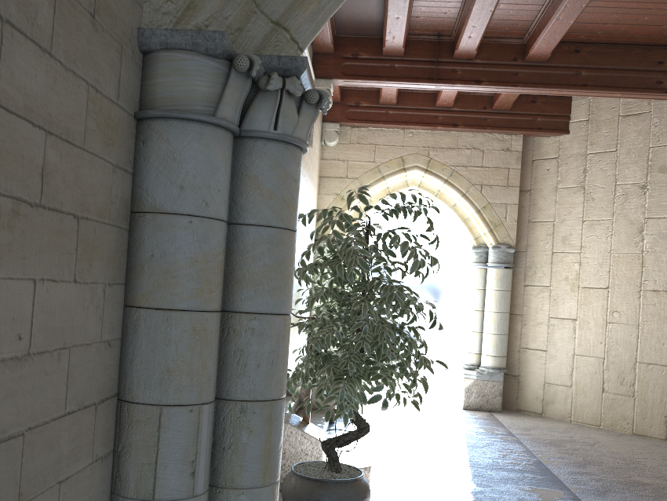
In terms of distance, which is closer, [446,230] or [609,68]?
[609,68]

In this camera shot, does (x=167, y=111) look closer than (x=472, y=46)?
Yes

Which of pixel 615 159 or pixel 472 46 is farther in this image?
pixel 615 159

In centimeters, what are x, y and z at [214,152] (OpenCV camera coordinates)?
(-30, -24, 173)

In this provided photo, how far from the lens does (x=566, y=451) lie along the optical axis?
5.54m

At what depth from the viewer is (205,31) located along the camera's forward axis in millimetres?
1702

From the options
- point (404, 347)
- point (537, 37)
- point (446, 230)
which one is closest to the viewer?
point (404, 347)

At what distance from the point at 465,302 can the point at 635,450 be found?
3.69m

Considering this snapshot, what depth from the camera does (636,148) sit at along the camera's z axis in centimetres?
680

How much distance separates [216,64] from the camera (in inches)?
68.7

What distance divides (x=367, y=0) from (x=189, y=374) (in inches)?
167

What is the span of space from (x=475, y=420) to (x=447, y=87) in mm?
3116

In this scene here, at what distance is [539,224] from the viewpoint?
24.5 ft

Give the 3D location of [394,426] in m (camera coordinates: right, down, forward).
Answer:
(0.54, 1.55, 6.07)

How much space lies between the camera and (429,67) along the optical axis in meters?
5.95

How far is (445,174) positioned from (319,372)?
480cm

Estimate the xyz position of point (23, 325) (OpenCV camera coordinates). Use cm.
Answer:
(-55, 13, 120)

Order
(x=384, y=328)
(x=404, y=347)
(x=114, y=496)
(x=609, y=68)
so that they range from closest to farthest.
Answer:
(x=114, y=496) < (x=384, y=328) < (x=404, y=347) < (x=609, y=68)

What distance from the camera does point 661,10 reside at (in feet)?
17.1

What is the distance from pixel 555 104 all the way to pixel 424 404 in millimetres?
3427

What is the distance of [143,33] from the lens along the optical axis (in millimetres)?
1709

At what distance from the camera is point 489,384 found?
7.31 m

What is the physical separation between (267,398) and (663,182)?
5824mm
